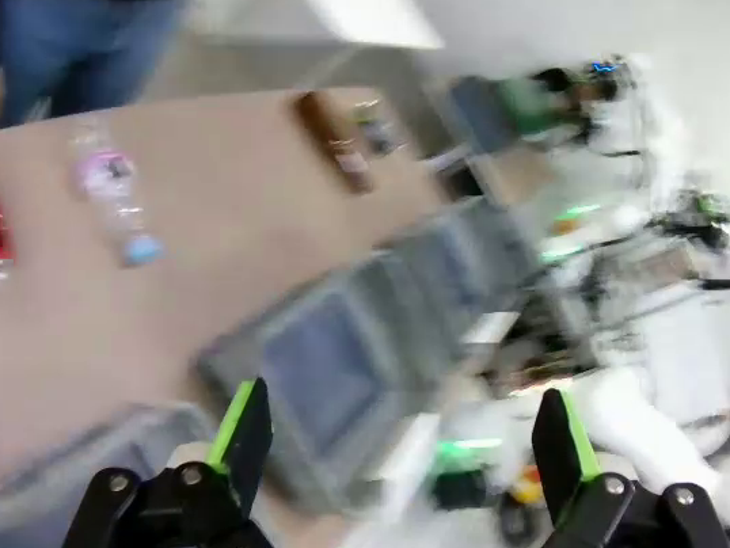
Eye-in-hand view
The distance between the camera and the surface at x=543, y=56 comes out to 2844mm.
The depth at the surface at x=254, y=187 is 670mm.
The range from the camera to the surface at x=242, y=540 is 87mm.
The surface at x=270, y=369 has a depth from the camera of 564mm.
Of the surface at x=362, y=333 and the surface at x=707, y=82, the one with the larger depth is the surface at x=707, y=82.
Relative to the camera, the surface at x=554, y=221 sits at a depth of 2047mm.
